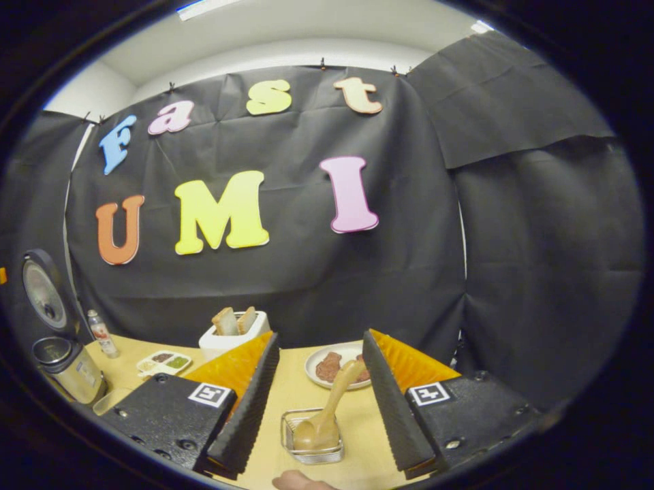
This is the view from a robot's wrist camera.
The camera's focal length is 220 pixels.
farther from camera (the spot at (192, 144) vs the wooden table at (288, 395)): the spot at (192, 144)
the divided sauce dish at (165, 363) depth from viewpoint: 42 cm
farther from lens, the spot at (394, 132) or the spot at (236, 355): the spot at (394, 132)
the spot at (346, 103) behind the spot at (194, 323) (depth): 14 cm
